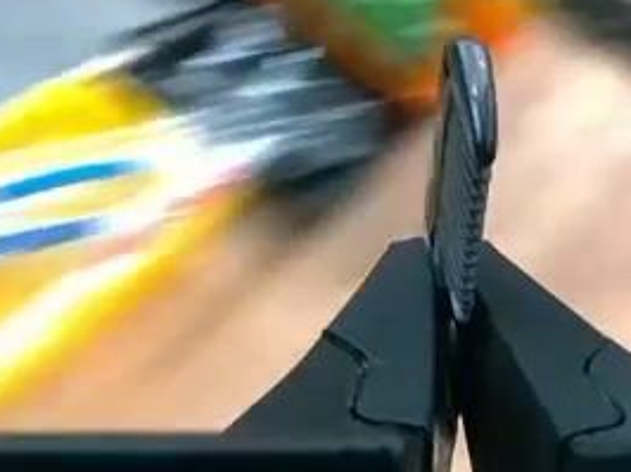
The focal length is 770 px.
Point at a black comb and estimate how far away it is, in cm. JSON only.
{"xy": [468, 93], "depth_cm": 8.7}
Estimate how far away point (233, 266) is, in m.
0.417
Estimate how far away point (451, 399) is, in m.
0.091
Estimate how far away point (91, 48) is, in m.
1.733
